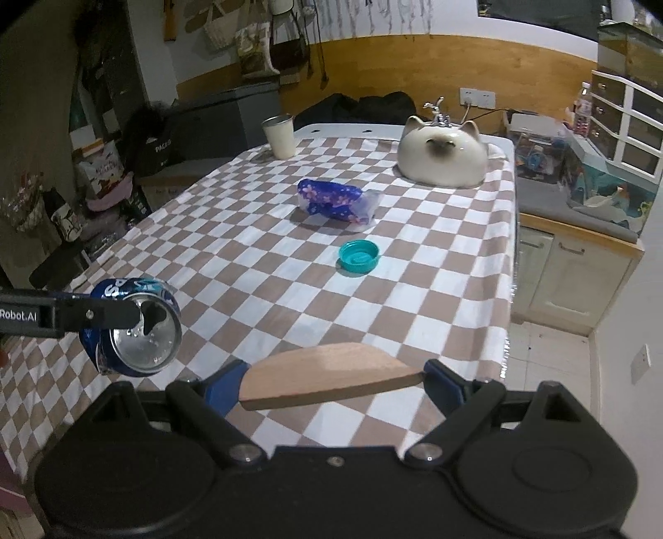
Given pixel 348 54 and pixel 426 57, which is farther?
pixel 348 54

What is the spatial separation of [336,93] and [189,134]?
960mm

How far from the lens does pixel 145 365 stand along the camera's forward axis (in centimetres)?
16.1

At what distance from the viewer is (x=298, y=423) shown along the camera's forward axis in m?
0.238

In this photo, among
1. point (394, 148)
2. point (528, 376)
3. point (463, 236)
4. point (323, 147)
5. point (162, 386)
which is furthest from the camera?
point (528, 376)

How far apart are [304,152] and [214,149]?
1.123 m

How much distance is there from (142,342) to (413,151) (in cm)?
50.5

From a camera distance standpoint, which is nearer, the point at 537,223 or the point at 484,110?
the point at 537,223

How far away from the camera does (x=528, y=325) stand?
43.76 inches

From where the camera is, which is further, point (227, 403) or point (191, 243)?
point (191, 243)

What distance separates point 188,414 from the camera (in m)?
0.067

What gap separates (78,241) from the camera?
1.404 metres

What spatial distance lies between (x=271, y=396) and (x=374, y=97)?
152.0 centimetres

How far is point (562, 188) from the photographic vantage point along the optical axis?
86.2 centimetres

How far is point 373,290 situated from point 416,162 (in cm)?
29.5

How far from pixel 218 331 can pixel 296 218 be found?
9.30 inches

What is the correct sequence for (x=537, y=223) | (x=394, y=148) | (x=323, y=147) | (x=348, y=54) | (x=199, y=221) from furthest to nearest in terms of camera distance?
1. (x=348, y=54)
2. (x=537, y=223)
3. (x=323, y=147)
4. (x=394, y=148)
5. (x=199, y=221)

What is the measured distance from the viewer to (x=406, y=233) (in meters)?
0.414

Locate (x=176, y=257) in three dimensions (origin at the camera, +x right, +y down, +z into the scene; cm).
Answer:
(-26.3, -4.9, 45.1)

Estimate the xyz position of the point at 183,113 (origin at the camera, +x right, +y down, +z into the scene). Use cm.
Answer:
(-91.6, -102.6, 143.9)

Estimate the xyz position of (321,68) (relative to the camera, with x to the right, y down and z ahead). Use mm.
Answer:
(-88, -1152, 1319)

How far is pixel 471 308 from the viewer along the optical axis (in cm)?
30.0

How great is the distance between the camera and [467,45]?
37.60 inches
